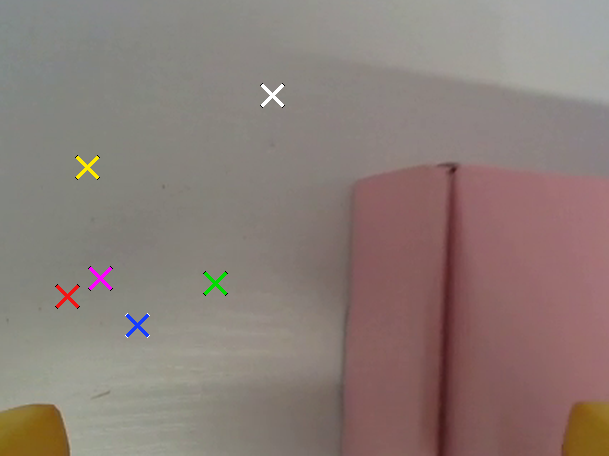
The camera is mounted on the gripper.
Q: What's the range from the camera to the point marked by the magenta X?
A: About 13 cm.
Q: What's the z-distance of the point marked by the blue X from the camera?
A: About 13 cm.
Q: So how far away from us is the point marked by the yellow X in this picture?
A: About 13 cm.
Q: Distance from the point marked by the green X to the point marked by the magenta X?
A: About 3 cm.
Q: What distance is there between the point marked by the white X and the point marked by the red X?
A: About 7 cm.
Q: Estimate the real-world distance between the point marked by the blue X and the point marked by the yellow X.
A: About 4 cm.
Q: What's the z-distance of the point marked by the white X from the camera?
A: About 14 cm.
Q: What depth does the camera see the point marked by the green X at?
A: About 14 cm.
